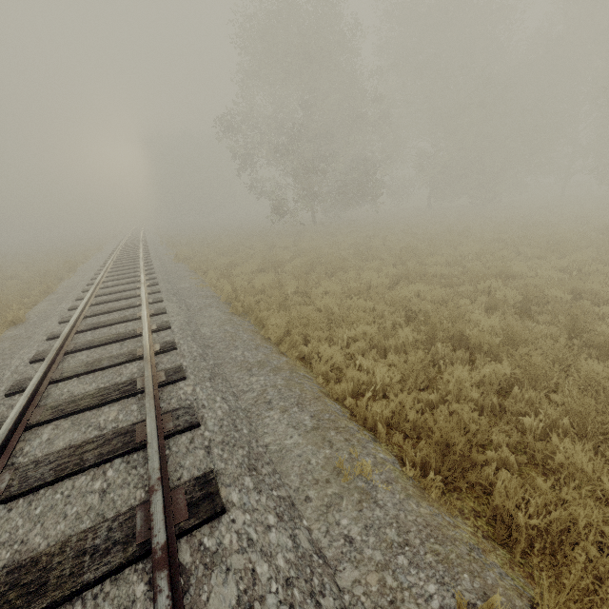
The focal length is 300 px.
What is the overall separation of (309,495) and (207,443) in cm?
125

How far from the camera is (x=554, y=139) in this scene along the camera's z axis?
84.2ft

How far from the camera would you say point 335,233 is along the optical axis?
72.6ft

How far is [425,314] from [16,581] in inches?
277

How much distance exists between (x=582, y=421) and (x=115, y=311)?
972 cm

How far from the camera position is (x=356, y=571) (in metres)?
2.21

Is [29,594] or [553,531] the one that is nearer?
[29,594]

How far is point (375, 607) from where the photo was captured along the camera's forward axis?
2006mm

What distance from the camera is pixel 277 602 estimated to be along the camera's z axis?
1964 mm

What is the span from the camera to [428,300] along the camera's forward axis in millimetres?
7781

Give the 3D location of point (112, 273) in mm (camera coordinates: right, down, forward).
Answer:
(-8855, -1428, 14062)

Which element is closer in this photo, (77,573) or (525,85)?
(77,573)

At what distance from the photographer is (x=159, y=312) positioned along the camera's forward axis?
7.70m

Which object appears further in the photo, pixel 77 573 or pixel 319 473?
pixel 319 473

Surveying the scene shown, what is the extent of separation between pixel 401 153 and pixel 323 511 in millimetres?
32785

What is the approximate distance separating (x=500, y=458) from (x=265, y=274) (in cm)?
1059

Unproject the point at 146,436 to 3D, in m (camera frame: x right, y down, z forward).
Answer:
(-1.80, 1.49, 3.45)

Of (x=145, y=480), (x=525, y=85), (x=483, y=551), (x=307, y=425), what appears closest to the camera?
(x=483, y=551)

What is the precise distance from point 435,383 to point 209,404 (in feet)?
11.8

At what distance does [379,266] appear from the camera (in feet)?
36.8

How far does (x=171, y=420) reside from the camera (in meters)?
3.68

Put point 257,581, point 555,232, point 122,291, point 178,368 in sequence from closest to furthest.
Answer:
point 257,581, point 178,368, point 122,291, point 555,232
